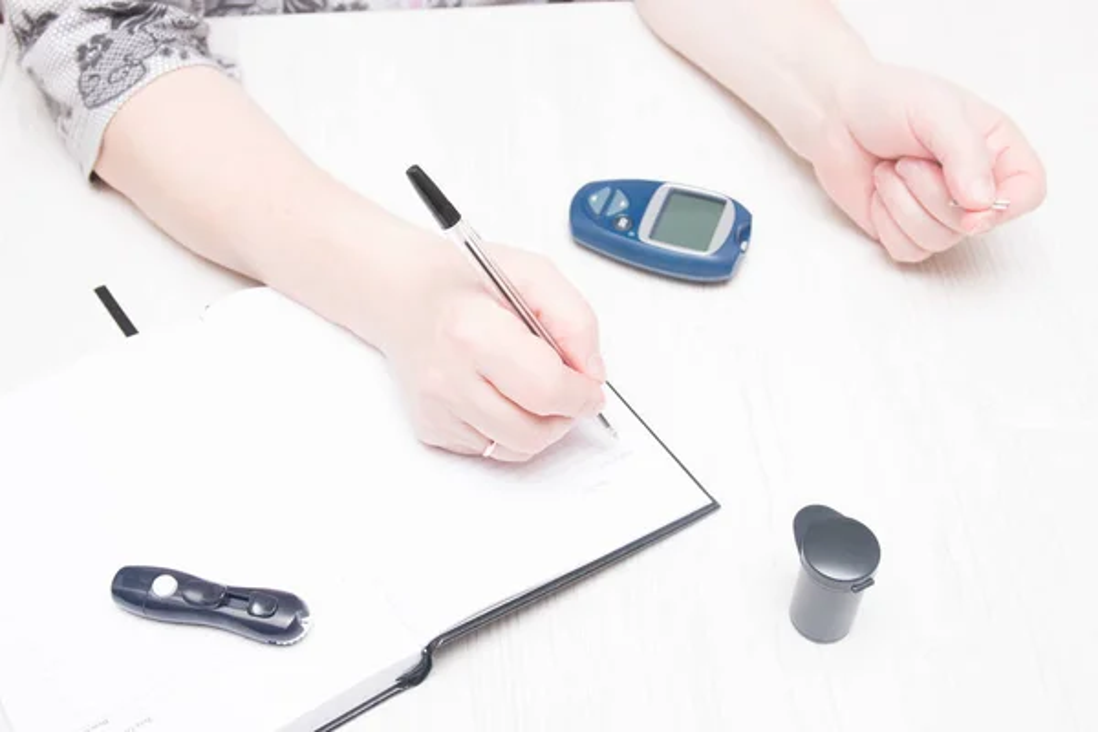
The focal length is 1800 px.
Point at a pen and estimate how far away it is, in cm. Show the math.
Location: (480, 257)
Endpoints: (410, 167), (615, 436)
Size in pixels = √((615 − 410)² + (436 − 167)²) = 338 px
Real size ≈ 13.6 cm
Distance from the camera = focal length × real size ÷ size in pixels = 1800 × 13.6 ÷ 338 = 72.4 cm
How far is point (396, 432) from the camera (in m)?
0.783
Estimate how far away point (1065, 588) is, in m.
0.744
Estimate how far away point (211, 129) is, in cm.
86.8
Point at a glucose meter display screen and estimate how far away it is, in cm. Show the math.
Location: (688, 220)
Endpoints: (652, 231), (723, 209)
Size in pixels = √((723 − 652)² + (231 − 209)²) = 74 px
Real size ≈ 3.6 cm
Distance from the camera = focal length × real size ÷ size in pixels = 1800 × 3.6 ÷ 74 = 87.6 cm
